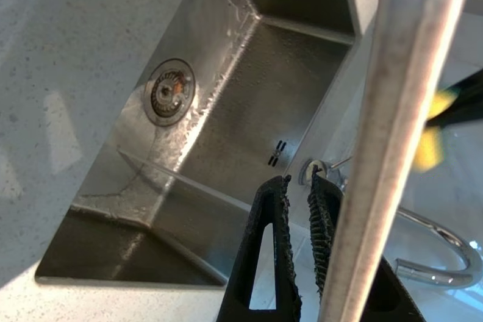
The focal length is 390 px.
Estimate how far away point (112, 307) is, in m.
0.405
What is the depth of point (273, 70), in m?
0.680
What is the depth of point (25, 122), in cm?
24.6
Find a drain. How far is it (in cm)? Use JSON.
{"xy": [168, 94], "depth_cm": 64.3}
